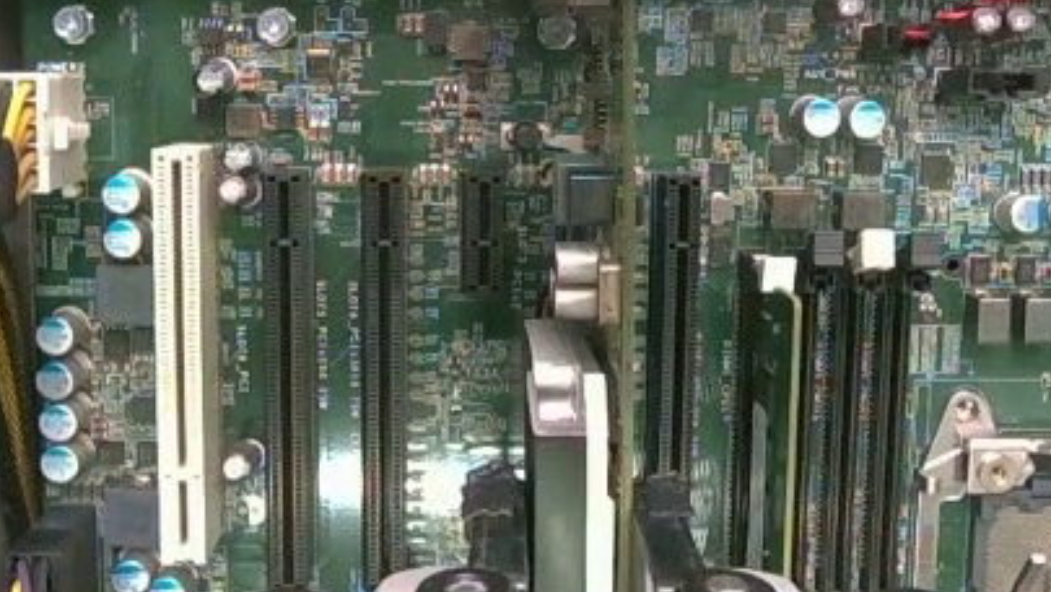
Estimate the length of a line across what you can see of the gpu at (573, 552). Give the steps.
Actual size ≈ 1.1 cm
Opposite edges: (533, 553), (614, 552)
Apparent size = √((614 - 533)² + (553 - 552)²) = 81 px
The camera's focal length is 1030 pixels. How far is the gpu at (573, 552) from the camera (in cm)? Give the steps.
Distance = focal length · actual size / apparent size = 1030 · 1.1 / 81 = 14.0 cm
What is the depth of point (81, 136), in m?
0.204
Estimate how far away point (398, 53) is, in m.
0.214
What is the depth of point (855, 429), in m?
0.223
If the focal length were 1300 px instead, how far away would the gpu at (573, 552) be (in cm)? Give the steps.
Distance = focal length · actual size / apparent size = 1300 · 1.1 / 81 = 17.7 cm
